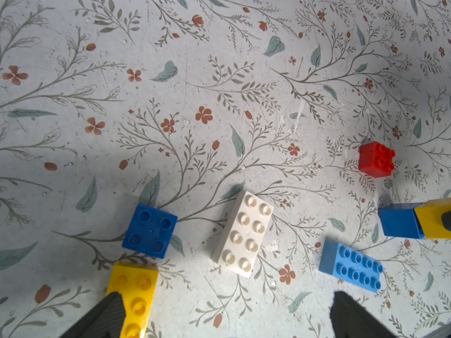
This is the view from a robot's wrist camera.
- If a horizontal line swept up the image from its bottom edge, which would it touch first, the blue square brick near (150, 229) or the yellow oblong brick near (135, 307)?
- The yellow oblong brick.
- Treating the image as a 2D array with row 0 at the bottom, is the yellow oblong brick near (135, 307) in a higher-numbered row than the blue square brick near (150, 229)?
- No.
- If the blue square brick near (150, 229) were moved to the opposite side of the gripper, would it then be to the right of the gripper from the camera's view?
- Yes.
